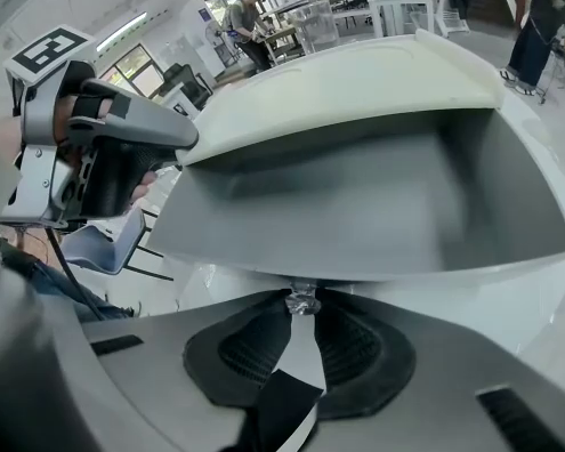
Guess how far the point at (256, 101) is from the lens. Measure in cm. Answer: 13.1 cm
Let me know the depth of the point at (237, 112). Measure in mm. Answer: 134 mm
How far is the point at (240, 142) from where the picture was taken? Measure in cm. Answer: 11.3 cm
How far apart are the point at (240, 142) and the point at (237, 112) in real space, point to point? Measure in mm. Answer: 48 mm
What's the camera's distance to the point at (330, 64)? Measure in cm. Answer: 11.2 cm
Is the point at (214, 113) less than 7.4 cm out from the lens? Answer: no
